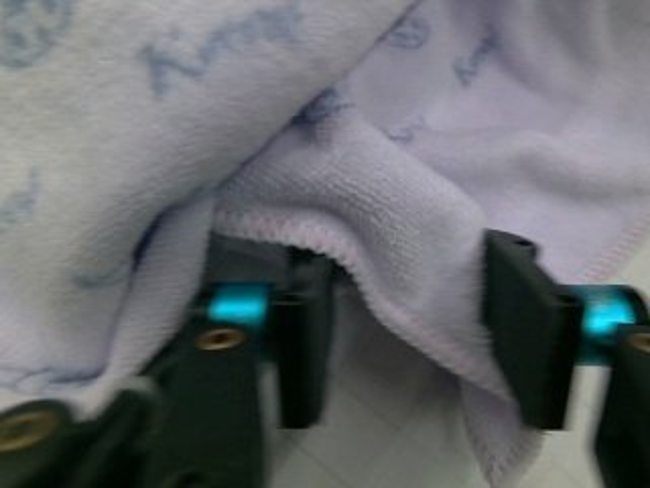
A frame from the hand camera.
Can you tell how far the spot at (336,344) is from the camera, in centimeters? 12.4 centimeters, roughly.
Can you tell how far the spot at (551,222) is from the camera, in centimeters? Its depth is about 10.7 centimeters.
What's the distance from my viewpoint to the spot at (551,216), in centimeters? The depth is 10.7 centimeters.
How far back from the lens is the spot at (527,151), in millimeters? Estimated at 107 millimeters.
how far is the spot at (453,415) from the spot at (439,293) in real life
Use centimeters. About 4.8 centimeters.
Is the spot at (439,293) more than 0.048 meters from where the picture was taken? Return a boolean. True
